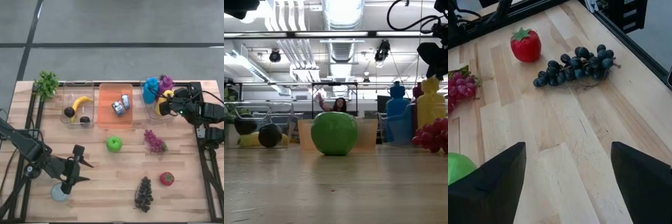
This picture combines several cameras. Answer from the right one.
In the image, to point at the strawberry at (526, 45), up or down for the end effector?

Up from the camera's view.

gripper has to go right for the strawberry at (526, 45)?

no

Along the line the hand is pointing, how far ahead of the fingertips does the strawberry at (526, 45) lie? Round it.

Something like 0.33 m.

